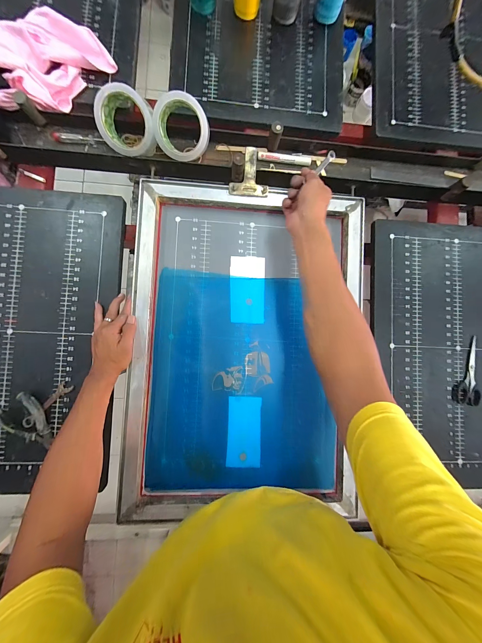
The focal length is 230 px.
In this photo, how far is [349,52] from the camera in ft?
5.028

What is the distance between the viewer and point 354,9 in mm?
1463

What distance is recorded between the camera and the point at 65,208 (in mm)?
472

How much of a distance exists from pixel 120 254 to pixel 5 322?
0.259m

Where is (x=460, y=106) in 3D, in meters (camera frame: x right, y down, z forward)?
(0.548, -0.537, 0.569)

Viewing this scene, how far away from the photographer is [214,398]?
472mm

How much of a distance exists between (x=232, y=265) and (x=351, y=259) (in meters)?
0.254

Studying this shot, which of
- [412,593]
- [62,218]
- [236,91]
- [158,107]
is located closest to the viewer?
[412,593]

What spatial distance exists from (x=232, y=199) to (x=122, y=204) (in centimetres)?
23.2

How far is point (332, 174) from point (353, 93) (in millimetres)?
1623

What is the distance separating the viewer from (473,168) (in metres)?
0.549

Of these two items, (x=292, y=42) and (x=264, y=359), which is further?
(x=292, y=42)

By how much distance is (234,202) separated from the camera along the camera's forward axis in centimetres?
47.5

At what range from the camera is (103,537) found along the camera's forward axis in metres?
1.090

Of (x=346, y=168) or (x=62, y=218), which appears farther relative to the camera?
(x=346, y=168)

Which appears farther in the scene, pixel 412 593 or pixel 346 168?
pixel 346 168

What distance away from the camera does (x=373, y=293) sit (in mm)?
505

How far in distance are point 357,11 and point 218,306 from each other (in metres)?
2.326

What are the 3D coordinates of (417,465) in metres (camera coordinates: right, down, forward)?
(0.164, 0.134, 0.211)

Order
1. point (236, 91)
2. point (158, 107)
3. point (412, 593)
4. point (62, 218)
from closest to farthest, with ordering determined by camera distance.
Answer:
point (412, 593), point (158, 107), point (62, 218), point (236, 91)

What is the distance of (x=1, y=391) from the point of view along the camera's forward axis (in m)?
0.447

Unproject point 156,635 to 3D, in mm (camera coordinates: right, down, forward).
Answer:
(-68, 253, 184)

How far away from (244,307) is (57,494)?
406 millimetres
